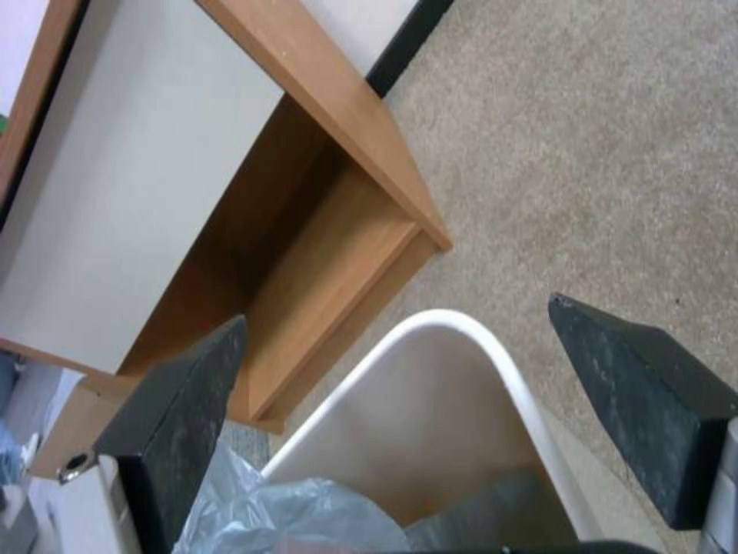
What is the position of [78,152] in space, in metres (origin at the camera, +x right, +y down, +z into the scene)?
(-0.274, -0.085, 0.342)

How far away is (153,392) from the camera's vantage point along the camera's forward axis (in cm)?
8.7

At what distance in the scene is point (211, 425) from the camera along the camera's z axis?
101mm

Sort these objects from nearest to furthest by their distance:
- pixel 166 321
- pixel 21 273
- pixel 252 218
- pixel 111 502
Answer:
pixel 111 502 < pixel 21 273 < pixel 166 321 < pixel 252 218

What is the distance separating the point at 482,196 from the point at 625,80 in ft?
0.639

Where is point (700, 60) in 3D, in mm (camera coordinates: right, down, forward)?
(350, -172, 399)

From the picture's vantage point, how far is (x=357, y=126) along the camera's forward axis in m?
0.476

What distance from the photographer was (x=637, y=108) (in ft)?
1.403

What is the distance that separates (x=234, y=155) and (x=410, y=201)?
0.732ft

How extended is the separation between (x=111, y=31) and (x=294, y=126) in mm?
431

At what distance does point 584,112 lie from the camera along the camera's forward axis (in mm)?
470

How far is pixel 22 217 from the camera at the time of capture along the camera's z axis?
1.162 feet

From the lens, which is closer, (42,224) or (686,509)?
(686,509)

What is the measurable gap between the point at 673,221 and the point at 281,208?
65.8cm

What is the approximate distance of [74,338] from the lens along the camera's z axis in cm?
44.4

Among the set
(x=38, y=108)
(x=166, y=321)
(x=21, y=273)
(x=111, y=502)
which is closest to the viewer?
(x=111, y=502)

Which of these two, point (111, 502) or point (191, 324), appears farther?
point (191, 324)

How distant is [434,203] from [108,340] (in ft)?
1.567

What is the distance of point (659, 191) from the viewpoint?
1.271 feet

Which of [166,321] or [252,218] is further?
[252,218]

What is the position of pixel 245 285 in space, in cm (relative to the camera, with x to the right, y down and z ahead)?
(-27.1, 1.6, 79.5)

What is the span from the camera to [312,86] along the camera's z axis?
0.409 meters

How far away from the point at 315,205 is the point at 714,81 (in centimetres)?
57.0
